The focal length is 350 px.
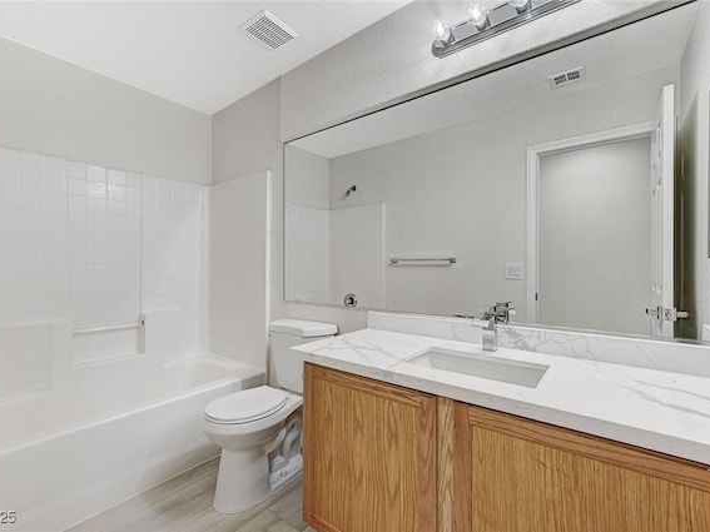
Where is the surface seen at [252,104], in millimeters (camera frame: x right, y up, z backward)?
(-782, 1224, -2636)

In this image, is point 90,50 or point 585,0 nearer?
point 585,0

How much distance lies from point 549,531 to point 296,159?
7.21 ft

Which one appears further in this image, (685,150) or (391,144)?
(391,144)

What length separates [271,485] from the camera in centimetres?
187

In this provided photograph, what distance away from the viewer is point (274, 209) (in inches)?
97.9

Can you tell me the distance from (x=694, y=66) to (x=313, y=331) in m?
1.91

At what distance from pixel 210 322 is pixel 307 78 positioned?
2.01 m

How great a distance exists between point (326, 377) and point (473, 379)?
55cm

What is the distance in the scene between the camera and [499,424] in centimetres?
95

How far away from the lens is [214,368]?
266 cm

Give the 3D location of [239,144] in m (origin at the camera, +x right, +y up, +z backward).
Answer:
(-0.91, 0.95, -2.73)

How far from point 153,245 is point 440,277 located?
2.14 m

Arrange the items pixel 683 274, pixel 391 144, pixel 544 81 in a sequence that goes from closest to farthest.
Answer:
pixel 683 274 < pixel 544 81 < pixel 391 144

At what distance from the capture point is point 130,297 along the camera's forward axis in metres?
2.48

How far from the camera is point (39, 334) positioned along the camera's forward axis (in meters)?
2.02

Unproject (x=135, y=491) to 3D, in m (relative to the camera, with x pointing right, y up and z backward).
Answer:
(-1.14, -1.17, -1.80)

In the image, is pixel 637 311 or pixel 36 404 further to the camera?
pixel 36 404

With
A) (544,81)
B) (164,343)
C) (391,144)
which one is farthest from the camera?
(164,343)

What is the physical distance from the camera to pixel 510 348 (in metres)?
1.44

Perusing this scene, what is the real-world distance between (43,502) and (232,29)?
2.48 meters

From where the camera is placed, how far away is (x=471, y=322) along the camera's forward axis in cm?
157

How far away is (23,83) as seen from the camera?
1986 mm
